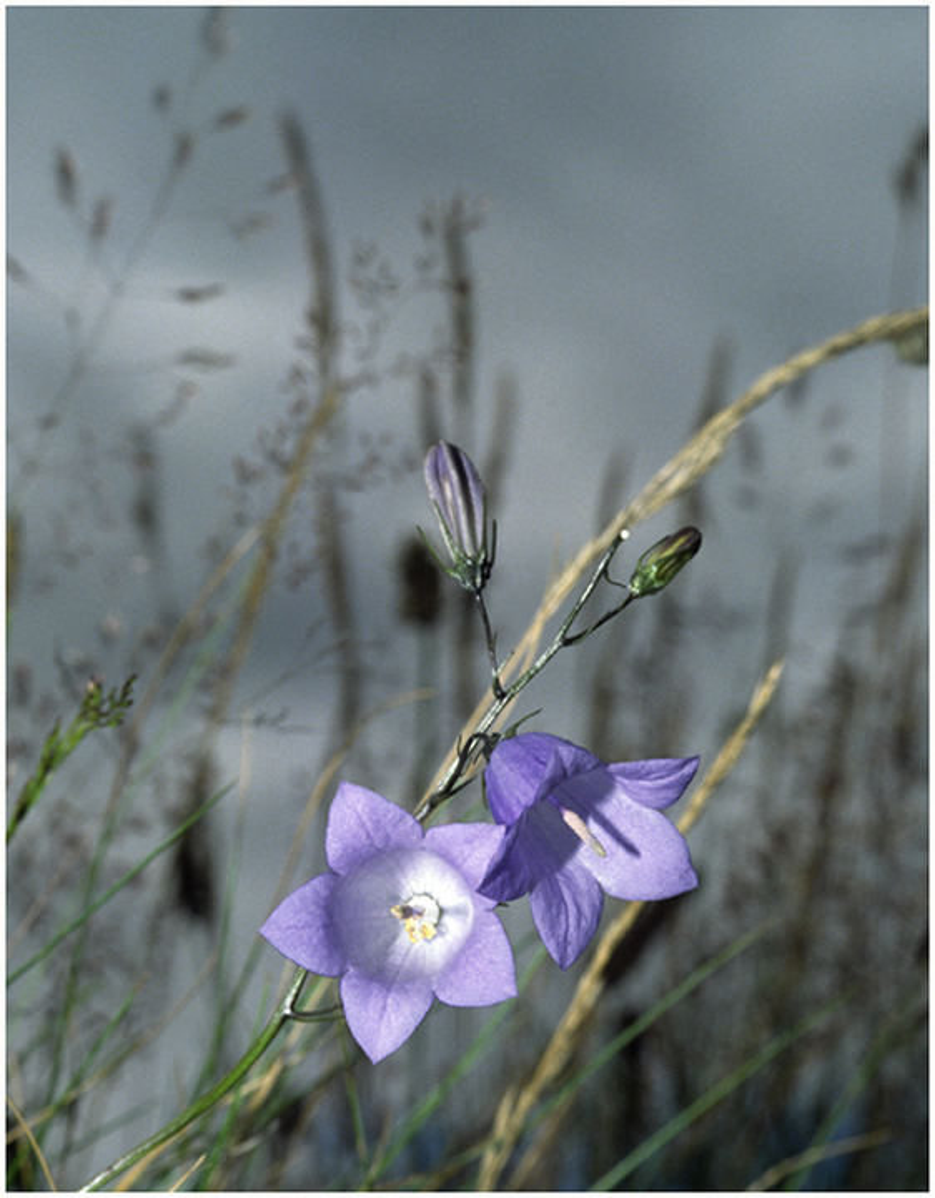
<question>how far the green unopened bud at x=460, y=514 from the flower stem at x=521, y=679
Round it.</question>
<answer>approximately 2 cm</answer>
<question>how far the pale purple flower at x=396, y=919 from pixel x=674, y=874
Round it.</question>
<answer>approximately 3 cm</answer>
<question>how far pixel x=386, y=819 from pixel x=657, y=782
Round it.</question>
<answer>approximately 3 cm</answer>
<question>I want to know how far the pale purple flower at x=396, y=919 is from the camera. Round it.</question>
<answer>approximately 22 cm</answer>
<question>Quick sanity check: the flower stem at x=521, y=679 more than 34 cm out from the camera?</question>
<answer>no</answer>
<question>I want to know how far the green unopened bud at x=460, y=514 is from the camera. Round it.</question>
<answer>approximately 22 cm</answer>
